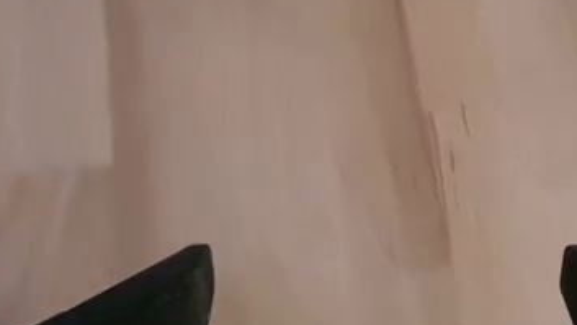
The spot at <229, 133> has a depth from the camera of 9.2 in.
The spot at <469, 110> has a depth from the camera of 9.8 in.
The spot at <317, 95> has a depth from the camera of 9.6 in.
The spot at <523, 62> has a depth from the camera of 10.2 in.
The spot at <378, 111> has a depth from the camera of 9.6 in.
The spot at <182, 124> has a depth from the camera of 9.2 in.
